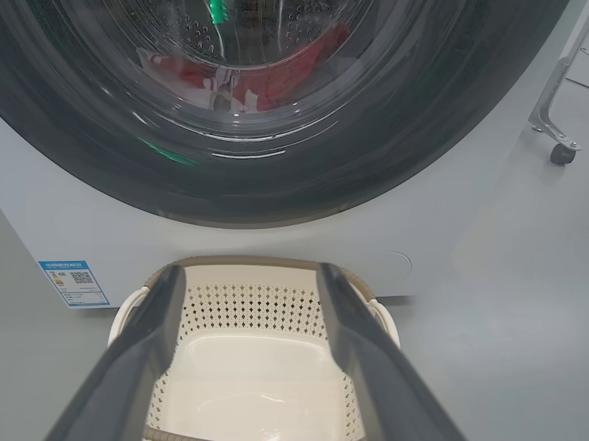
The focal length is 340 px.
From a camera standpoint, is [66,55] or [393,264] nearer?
[66,55]

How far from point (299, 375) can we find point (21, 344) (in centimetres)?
39.1

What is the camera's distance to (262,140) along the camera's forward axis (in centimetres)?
33.4

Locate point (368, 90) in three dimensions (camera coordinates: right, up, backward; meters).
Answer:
(0.065, 0.117, -0.319)

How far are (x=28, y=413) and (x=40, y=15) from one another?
1.434 ft

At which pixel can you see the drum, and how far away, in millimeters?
[313, 9], 307 millimeters

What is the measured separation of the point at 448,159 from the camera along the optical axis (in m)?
0.37

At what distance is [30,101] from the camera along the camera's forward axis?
9.13 inches

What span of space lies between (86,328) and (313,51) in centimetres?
47.4

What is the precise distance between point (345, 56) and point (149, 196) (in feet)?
0.73

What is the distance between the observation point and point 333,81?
333 mm

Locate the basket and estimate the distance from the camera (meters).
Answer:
(251, 297), 0.434 meters

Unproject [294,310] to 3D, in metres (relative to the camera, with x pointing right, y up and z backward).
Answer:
(0.000, -0.119, -0.445)

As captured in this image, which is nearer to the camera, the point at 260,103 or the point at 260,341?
the point at 260,103

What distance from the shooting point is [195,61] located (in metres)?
0.32

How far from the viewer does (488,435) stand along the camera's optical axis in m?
0.49

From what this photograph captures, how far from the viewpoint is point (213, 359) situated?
0.44 meters

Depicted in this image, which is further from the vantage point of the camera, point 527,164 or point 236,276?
point 527,164

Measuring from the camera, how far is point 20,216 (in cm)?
33.1

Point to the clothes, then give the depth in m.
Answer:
(300, 70), 0.336 m
